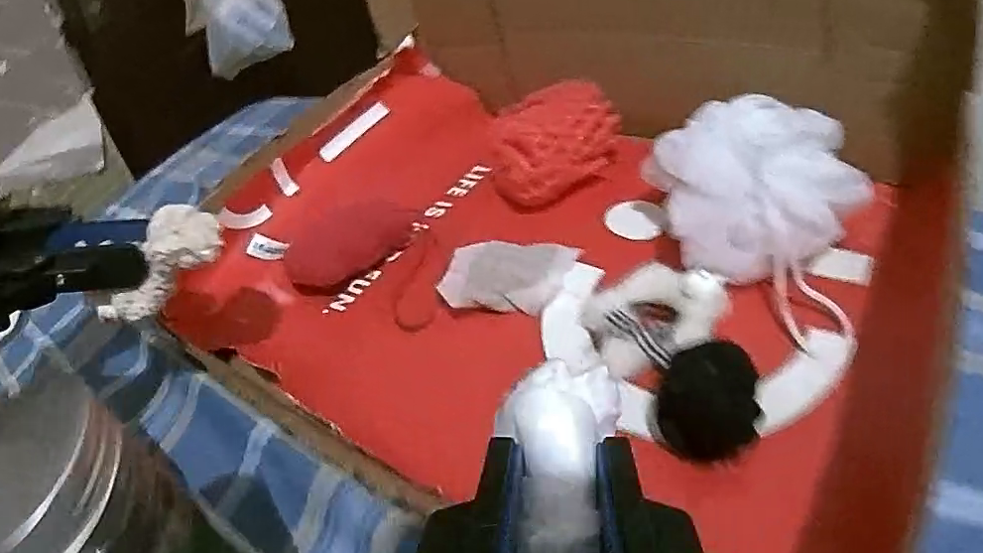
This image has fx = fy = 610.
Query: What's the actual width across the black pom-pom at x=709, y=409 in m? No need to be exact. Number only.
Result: 0.03
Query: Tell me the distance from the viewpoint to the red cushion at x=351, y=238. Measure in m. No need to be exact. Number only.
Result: 0.31
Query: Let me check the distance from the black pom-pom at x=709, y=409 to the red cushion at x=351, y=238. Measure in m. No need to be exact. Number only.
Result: 0.21
